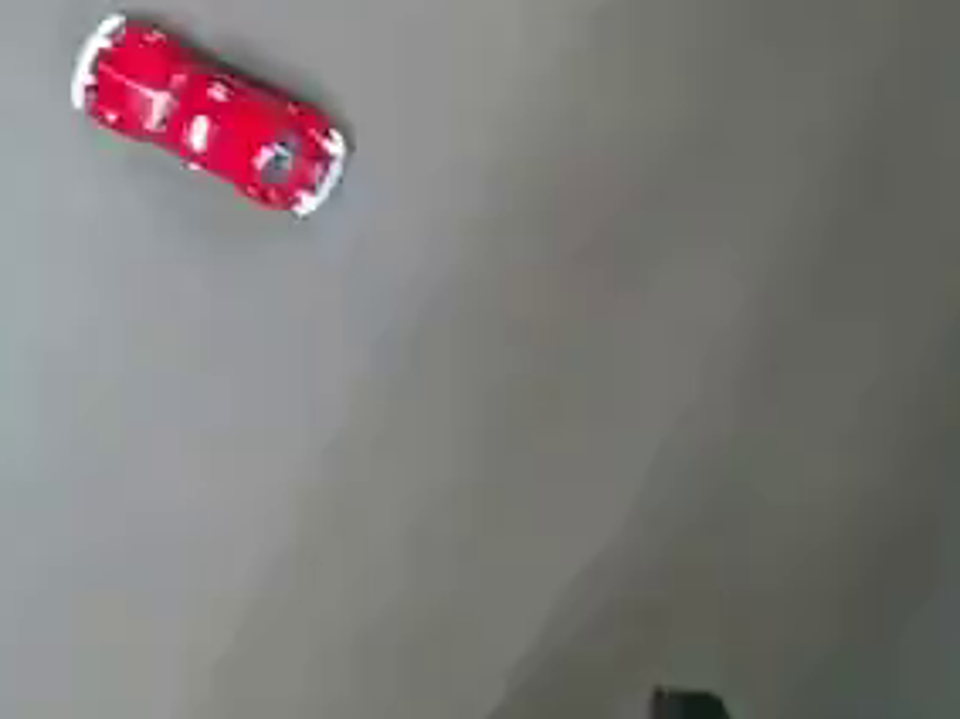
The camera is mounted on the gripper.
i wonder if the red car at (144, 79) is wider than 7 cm No
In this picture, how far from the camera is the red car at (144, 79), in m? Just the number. 0.549
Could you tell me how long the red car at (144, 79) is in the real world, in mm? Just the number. 122
